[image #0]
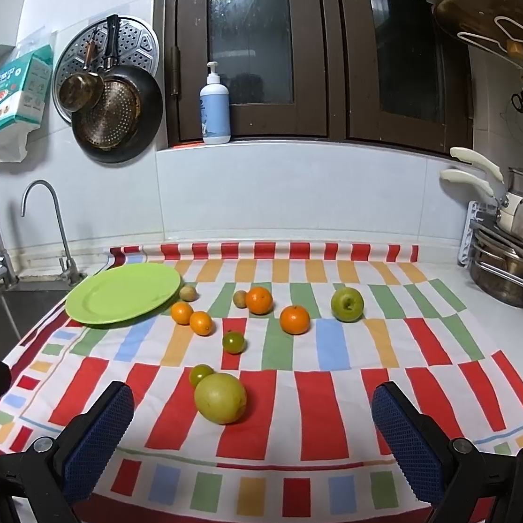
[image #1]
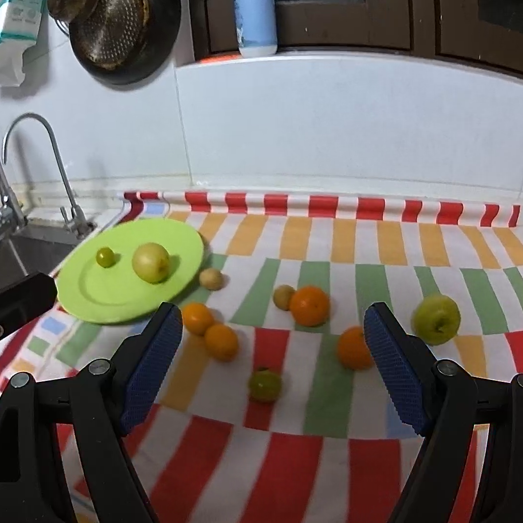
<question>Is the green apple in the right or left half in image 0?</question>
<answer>right</answer>
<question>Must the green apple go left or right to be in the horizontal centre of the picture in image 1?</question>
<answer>left</answer>
